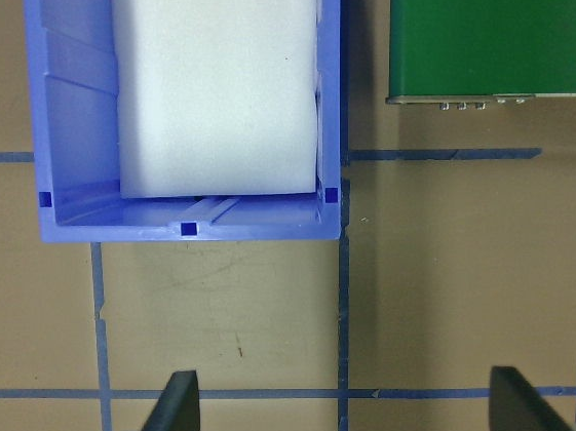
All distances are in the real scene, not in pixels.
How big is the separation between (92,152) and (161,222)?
0.09 meters

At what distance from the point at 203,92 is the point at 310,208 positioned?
0.14 metres

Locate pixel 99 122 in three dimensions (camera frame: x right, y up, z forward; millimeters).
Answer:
(-152, 75, 388)

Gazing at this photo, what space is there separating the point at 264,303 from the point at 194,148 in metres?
0.17

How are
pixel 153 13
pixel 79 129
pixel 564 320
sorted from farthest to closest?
pixel 564 320 > pixel 153 13 > pixel 79 129

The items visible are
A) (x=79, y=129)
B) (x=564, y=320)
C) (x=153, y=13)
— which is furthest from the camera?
(x=564, y=320)

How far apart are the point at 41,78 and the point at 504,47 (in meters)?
0.33

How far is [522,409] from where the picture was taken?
118 millimetres

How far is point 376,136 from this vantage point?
1.444 ft

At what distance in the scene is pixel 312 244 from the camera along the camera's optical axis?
1.509 feet

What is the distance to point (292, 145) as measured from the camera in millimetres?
416

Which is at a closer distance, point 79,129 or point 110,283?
point 79,129

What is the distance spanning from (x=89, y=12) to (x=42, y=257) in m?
0.24

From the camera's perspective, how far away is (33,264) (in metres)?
0.48

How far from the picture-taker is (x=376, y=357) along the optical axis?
473 mm

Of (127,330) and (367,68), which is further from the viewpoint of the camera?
(127,330)

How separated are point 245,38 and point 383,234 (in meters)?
0.22

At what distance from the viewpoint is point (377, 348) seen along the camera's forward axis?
1.548 ft

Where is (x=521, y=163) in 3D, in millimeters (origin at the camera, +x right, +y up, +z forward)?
(218, 48, 436)

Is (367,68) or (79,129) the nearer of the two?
(79,129)

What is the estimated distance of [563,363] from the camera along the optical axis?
18.23 inches

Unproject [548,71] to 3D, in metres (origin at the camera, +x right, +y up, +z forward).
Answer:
(0.201, 0.111, 0.357)

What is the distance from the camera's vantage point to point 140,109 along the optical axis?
418mm
